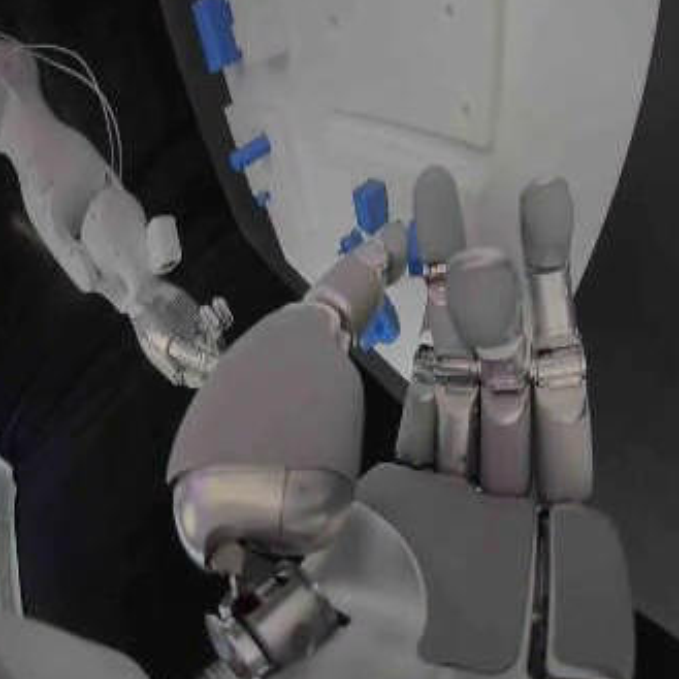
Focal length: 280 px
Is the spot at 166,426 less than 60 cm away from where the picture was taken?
No.

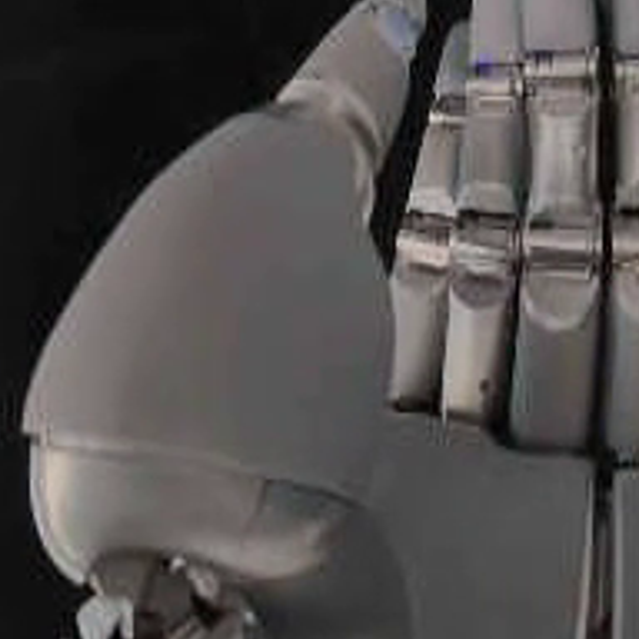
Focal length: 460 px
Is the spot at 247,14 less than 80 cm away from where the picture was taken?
Yes.

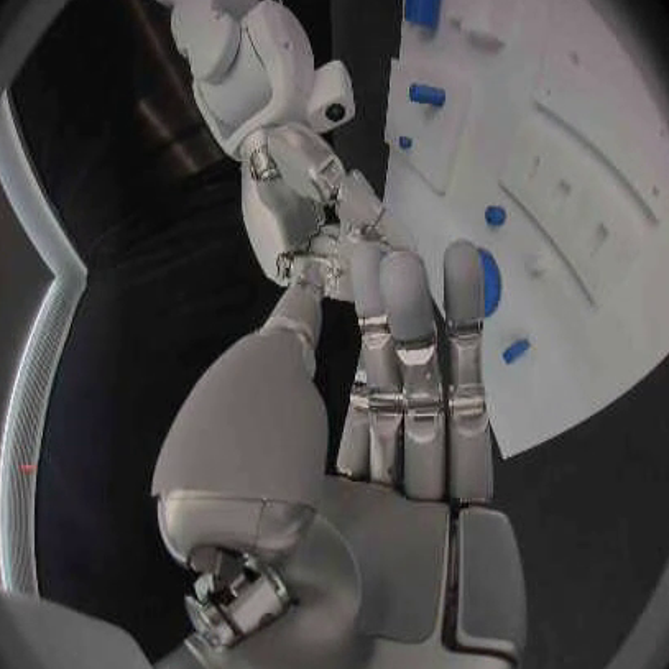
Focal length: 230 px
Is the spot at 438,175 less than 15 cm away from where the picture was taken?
No.

